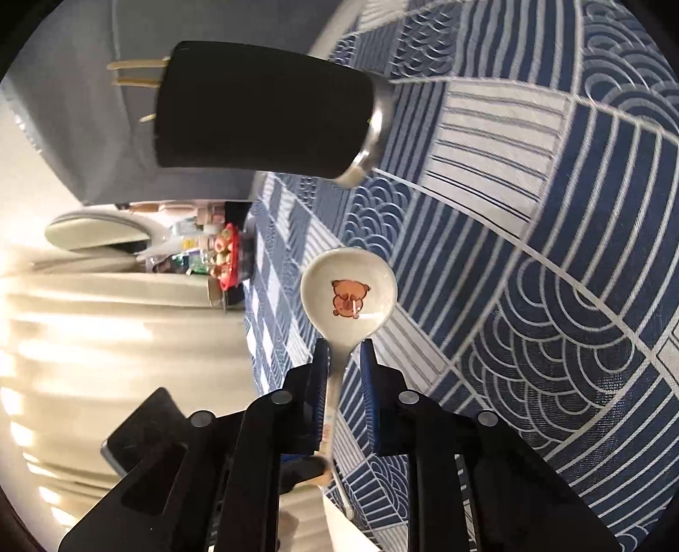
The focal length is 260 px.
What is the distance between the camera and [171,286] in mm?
1400

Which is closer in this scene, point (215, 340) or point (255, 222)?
point (255, 222)

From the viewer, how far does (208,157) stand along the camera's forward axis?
0.550ft

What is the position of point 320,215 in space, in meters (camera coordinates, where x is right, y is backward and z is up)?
(-0.022, -0.303, 0.070)

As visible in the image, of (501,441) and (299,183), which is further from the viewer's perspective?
(299,183)

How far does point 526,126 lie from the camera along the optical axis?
86mm

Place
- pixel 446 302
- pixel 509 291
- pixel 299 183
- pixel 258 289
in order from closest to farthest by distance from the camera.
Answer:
pixel 509 291 → pixel 446 302 → pixel 299 183 → pixel 258 289

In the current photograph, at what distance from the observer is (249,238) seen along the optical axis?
2.409ft

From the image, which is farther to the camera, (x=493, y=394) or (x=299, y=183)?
(x=299, y=183)

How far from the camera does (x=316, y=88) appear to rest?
0.495 ft

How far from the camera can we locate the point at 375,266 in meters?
0.113

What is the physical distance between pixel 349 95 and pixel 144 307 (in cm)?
165.7

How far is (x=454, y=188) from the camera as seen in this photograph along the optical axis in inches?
5.27

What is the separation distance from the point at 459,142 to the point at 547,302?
97 mm

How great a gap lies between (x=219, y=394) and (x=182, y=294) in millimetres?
649

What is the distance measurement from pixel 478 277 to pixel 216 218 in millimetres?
984

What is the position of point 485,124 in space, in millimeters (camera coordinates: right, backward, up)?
(77, -108, 81)

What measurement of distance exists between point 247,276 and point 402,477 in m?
0.673

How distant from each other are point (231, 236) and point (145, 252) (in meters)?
1.179

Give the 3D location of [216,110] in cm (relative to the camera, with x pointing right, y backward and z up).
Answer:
(-7.9, -13.2, 10.6)

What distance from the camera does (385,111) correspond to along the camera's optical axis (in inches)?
6.96

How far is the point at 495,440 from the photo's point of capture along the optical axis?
0.181 ft

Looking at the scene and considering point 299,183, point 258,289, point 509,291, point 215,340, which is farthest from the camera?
point 215,340
